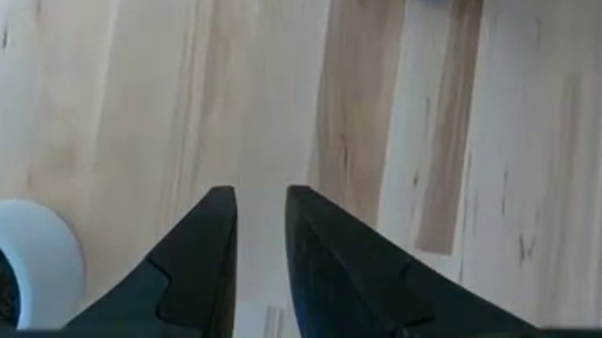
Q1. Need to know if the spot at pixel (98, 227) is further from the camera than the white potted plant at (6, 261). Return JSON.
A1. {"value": true}

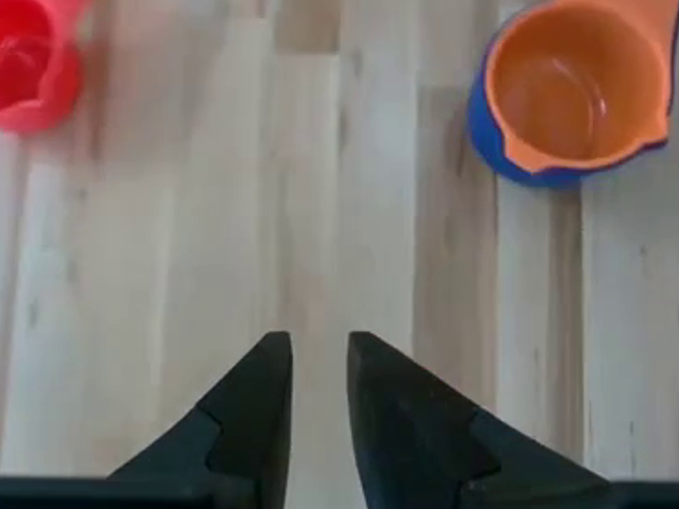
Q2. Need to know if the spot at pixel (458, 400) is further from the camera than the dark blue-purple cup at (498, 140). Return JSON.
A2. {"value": false}

